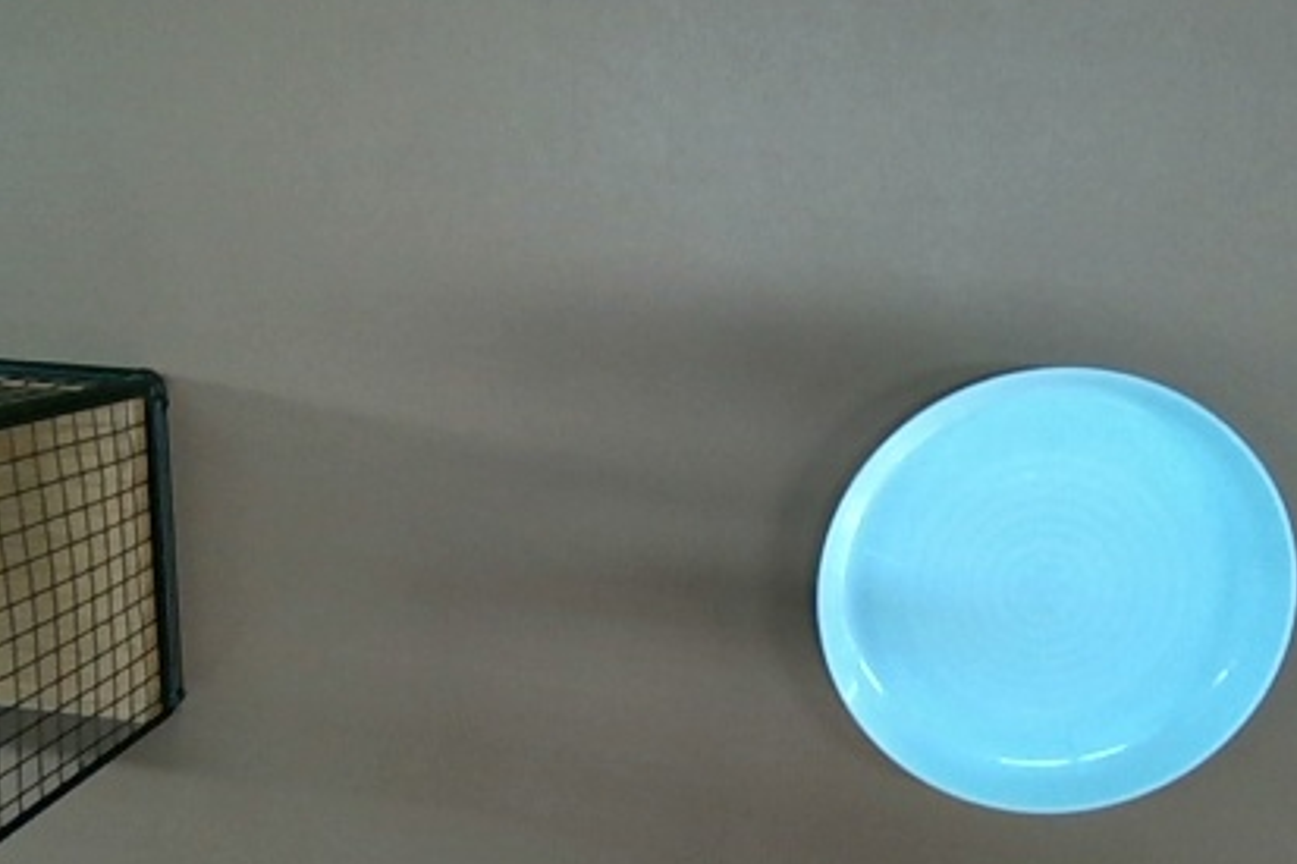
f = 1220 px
Prompt: Tell me how wide the pale blue plate is. (Unit: centimeters)
Response: 18.5 centimeters

Prompt: How far is the pale blue plate from where the picture was taken (centimeters)?
Response: 49.6 centimeters

